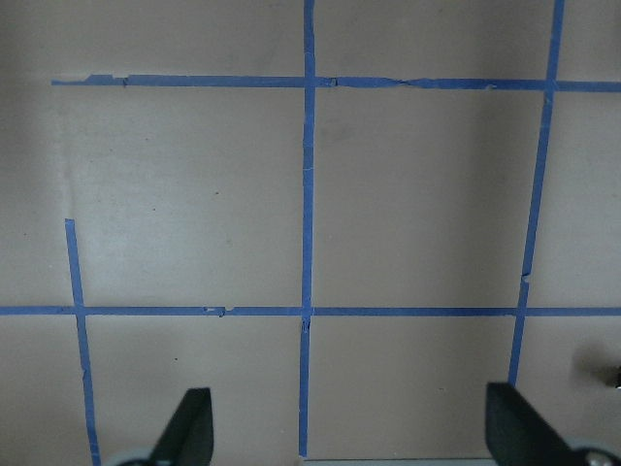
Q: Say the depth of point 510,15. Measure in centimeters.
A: around 42.8cm
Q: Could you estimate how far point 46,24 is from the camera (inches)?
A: around 16.7in
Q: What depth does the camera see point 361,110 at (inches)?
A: around 17.6in
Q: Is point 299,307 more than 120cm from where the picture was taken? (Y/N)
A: N
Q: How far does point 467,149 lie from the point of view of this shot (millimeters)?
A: around 457mm
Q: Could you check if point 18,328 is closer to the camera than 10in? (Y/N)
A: N
